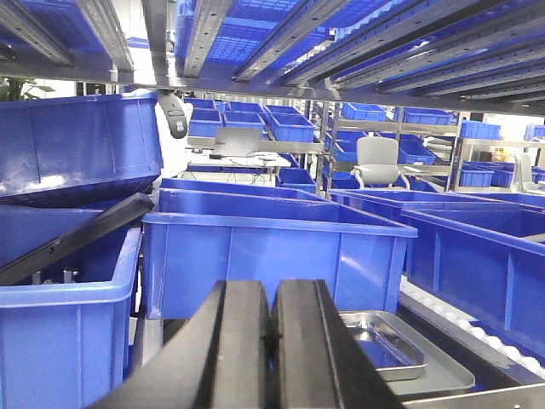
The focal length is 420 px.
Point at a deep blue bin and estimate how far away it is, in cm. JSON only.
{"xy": [72, 152], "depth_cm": 79.1}
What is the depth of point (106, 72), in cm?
106.1
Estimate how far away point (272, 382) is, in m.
0.081
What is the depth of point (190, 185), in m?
1.134
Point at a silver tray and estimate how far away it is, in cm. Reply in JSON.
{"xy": [398, 360], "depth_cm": 61.7}
